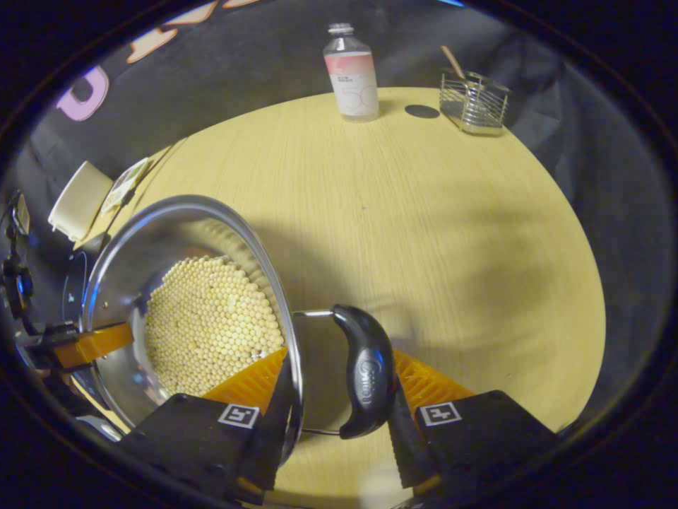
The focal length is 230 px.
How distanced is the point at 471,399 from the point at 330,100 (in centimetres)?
50.1

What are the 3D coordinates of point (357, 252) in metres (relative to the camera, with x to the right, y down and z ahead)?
(0.016, -0.002, 0.194)

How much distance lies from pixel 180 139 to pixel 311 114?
361 millimetres

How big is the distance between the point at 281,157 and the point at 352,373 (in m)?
0.289

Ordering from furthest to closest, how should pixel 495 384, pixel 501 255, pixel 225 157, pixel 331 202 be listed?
pixel 225 157 > pixel 331 202 > pixel 501 255 > pixel 495 384

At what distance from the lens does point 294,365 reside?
0.102 metres

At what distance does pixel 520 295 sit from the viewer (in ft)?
0.497

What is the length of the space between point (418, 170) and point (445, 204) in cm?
5.8

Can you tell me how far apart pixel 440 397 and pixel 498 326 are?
0.112 m

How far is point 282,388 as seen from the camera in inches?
3.56

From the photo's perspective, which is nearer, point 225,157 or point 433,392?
point 433,392

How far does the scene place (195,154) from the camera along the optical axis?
0.333 meters

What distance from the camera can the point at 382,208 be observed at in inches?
8.30

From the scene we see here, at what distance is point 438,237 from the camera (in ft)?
0.619

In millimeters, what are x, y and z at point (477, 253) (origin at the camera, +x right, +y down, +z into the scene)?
(124, -2, 176)

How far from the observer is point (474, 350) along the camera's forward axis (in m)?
0.141

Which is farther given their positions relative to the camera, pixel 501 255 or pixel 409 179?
pixel 409 179

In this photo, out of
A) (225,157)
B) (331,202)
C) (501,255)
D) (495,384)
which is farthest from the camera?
(225,157)

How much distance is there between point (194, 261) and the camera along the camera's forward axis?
20.5cm

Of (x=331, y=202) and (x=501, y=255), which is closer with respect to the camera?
(x=501, y=255)

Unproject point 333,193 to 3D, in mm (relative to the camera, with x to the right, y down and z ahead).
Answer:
(-5, -72, 228)

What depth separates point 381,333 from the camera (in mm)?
104

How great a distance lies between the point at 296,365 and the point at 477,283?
0.157 m
